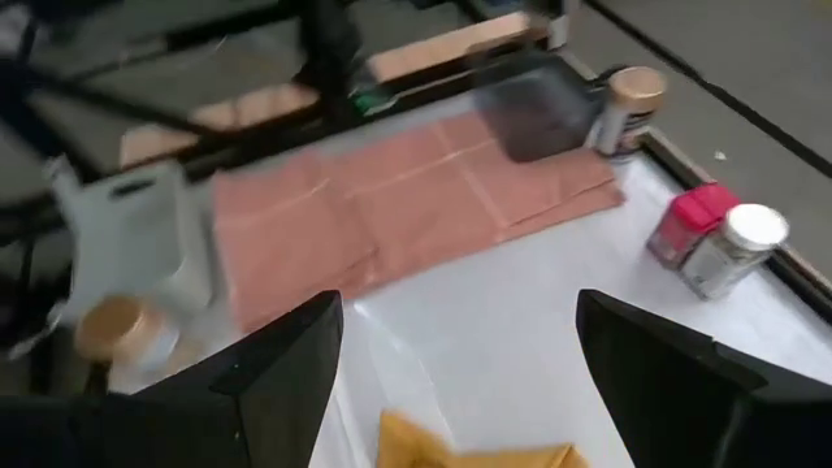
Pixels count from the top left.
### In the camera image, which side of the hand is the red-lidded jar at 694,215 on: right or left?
right

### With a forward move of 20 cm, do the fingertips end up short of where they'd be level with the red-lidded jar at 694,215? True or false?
True.

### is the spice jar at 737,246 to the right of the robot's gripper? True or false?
True.

